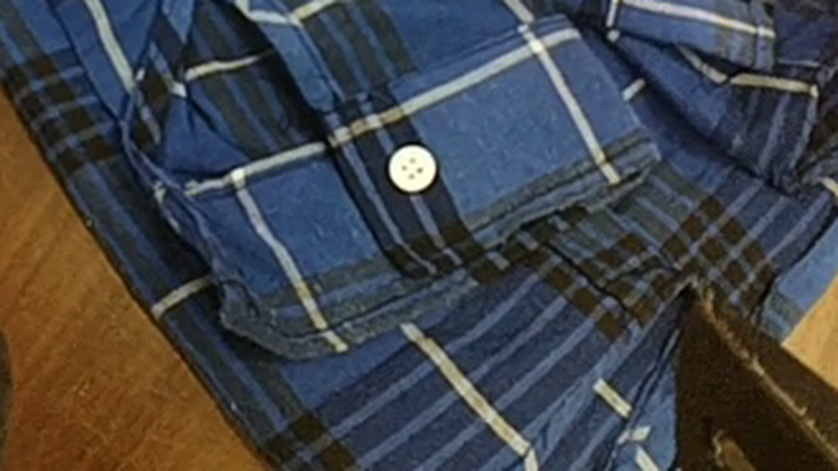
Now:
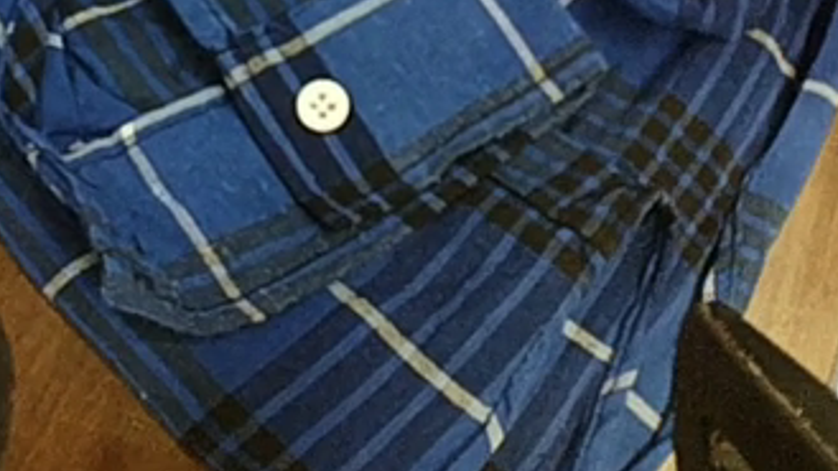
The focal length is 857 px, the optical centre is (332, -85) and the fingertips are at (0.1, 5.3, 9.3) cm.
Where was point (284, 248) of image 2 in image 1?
[367, 289]
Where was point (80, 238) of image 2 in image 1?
[194, 265]
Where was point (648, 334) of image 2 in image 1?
[662, 402]
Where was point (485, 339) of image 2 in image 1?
[531, 384]
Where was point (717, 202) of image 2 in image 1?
[743, 295]
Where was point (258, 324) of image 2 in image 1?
[340, 353]
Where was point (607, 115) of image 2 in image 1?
[656, 200]
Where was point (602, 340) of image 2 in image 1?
[623, 398]
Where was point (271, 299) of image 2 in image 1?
[353, 332]
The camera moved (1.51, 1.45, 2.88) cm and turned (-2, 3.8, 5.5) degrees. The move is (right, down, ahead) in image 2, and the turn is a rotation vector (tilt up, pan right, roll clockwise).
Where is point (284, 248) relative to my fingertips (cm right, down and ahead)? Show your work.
Same point in image 1: (367, 289)
Lens distortion: too large to triangulate
Depth by eye ~ 18.8 cm
Right of the camera ~ -1.1 cm
Down from the camera ~ 7.7 cm
Offset = (right, down, depth) - fingertips = (-1.1, 7.7, 18.8) - (0.1, 5.3, 9.3) = (-1.2, 2.4, 9.5) cm
Between the fingers? no
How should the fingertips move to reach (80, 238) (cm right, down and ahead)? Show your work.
Same point in image 1: (194, 265)
Lens distortion: too large to triangulate
Depth by eye ~ 18.8 cm
Right of the camera ~ -6.0 cm
Down from the camera ~ 7.7 cm
Offset = (right, down, depth) - fingertips = (-6.0, 7.7, 18.8) - (0.1, 5.3, 9.3) = (-6.1, 2.4, 9.5) cm
Between the fingers? no
